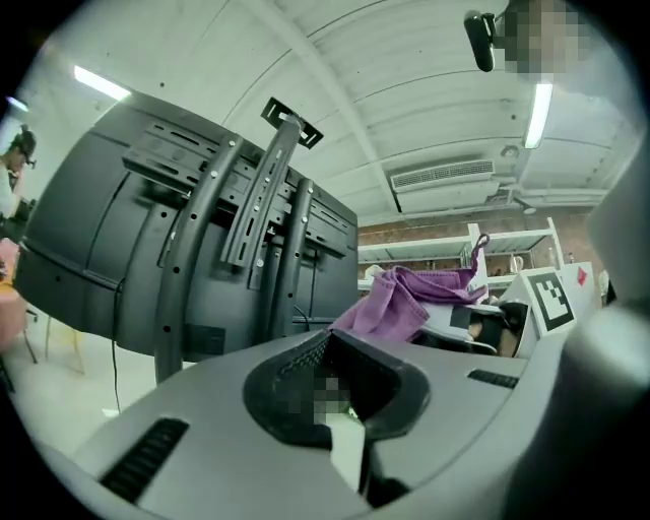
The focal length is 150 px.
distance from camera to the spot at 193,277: 10 inches.
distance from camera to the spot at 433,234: 78 inches.
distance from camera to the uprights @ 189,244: 8 inches.
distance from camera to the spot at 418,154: 53 inches.
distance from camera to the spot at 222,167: 10 inches.
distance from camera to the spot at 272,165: 15 inches.
